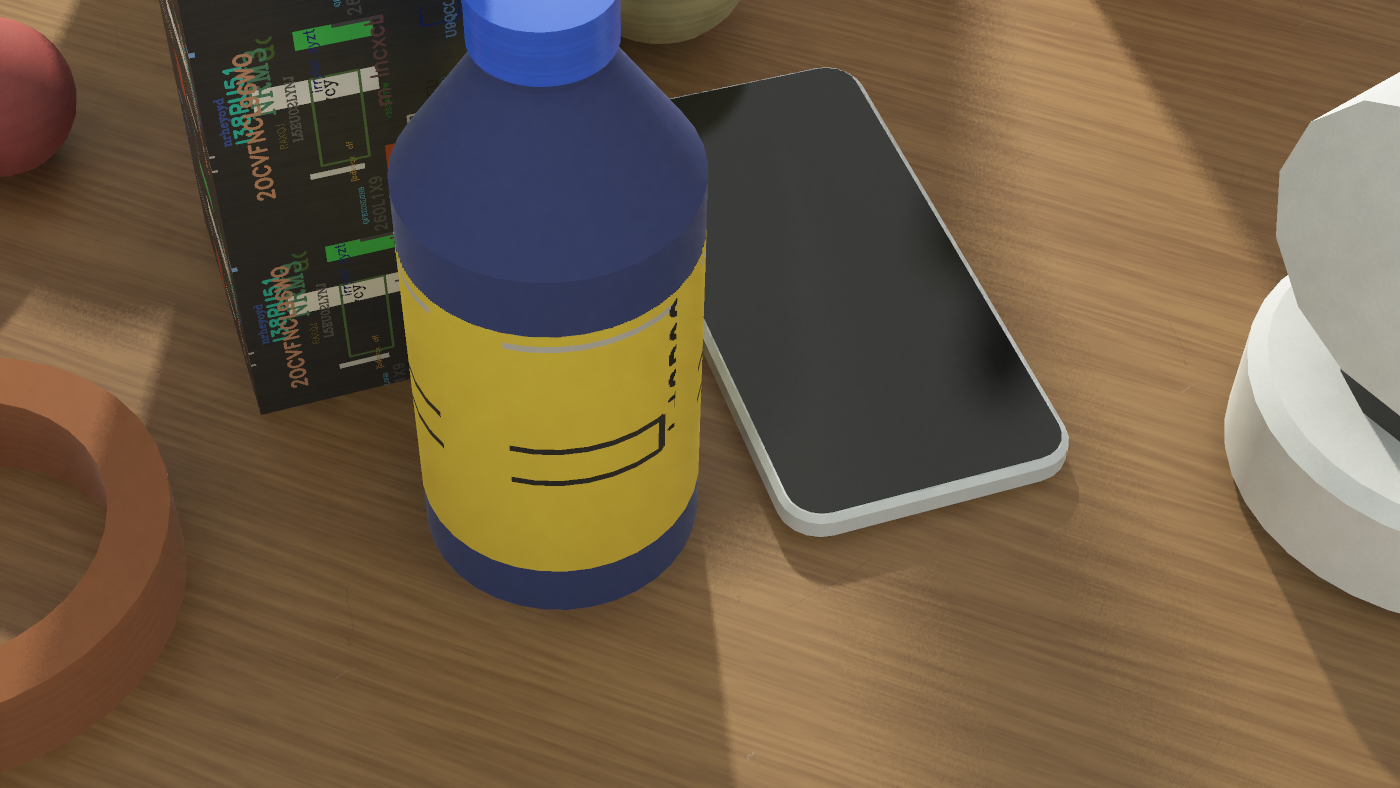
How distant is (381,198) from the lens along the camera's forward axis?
0.495 m

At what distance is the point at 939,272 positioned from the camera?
1.842ft

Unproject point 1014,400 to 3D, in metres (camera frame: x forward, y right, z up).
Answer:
(0.532, 0.078, -0.002)

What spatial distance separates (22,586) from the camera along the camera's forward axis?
49.8 centimetres

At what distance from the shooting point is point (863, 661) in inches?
19.28

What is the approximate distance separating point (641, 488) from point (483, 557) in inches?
1.70

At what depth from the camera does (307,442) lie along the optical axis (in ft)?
1.736

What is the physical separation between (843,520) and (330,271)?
135 mm

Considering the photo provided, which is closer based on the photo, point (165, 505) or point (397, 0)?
point (397, 0)

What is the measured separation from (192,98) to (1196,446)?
0.257 meters

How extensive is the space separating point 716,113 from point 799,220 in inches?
1.89

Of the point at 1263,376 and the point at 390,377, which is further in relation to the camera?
the point at 390,377

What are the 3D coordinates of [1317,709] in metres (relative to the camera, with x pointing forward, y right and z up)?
(0.484, 0.140, -0.071)

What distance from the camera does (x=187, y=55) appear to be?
45.2 cm

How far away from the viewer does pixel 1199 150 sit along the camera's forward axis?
23.93 inches

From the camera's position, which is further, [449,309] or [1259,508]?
[1259,508]

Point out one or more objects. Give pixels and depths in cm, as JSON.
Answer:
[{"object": "phone", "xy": [852, 316], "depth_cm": 55.0}]

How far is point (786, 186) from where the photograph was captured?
0.582 meters
